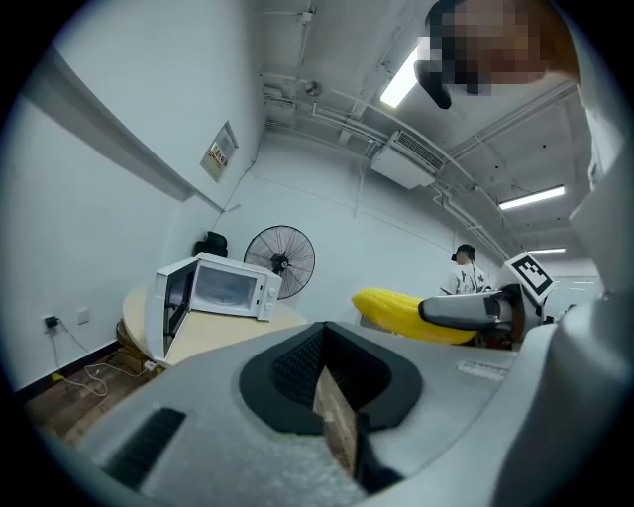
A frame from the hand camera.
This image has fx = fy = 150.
**Which is nearest the camera out of the microwave at (223,292) and point (393,250)?**
microwave at (223,292)

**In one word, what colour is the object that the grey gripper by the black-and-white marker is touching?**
Yellow

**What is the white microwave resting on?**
The microwave is resting on a light-coloured table.

**Compute the depth of the standing fan at (279,260) in camera coordinates. Report lengths in cm.**
153

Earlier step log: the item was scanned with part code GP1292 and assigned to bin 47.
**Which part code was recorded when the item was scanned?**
The recorded part code was GP1292.

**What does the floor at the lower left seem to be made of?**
The floor seems to be made of wood or wood-look planks.

